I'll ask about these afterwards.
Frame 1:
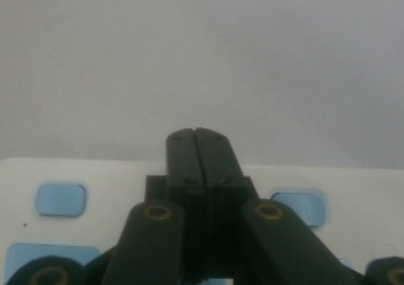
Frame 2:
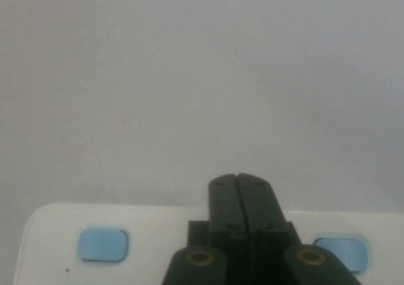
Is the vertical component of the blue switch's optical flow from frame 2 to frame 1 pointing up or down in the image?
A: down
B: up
B
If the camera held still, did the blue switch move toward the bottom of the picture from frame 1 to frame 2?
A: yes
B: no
A
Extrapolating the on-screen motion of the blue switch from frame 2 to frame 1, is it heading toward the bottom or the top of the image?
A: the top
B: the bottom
A
